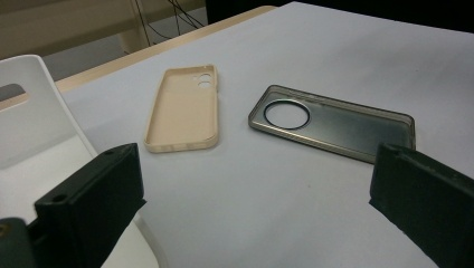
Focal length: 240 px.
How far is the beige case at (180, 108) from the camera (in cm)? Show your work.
True span: about 8.4 cm
Edge pixels: (152, 108), (217, 108)
Apparent span = 217 - 152 = 65 px
Depth = focal length * true span / apparent span = 240 * 8.4 / 65 = 31.0 cm
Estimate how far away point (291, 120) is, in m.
0.285
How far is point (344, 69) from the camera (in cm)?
36.3
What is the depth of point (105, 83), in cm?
37.5
